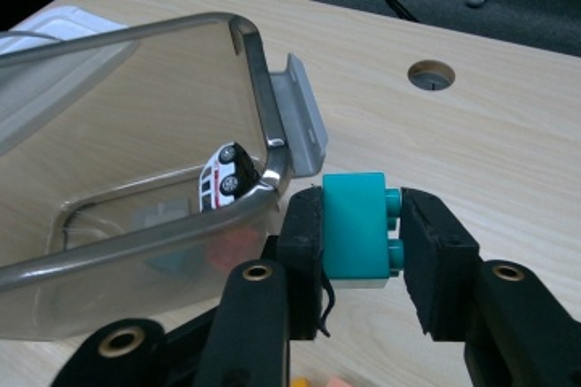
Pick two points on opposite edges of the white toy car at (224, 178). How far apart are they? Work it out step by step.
Real span ≈ 5.2 cm
Endpoints: (200, 203), (247, 156)
Span in pixels = √((247 - 200)² + (203 - 156)²) = 66 px
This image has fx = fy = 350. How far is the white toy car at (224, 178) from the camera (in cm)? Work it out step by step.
Depth = focal length · real span / span in pixels = 350 · 5.2 / 66 = 27.6 cm
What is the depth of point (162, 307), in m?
0.24
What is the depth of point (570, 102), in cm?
34.2
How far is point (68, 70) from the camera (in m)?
0.24
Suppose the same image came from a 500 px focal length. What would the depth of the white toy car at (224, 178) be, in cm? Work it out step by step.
Depth = focal length · real span / span in pixels = 500 · 5.2 / 66 = 39.4 cm
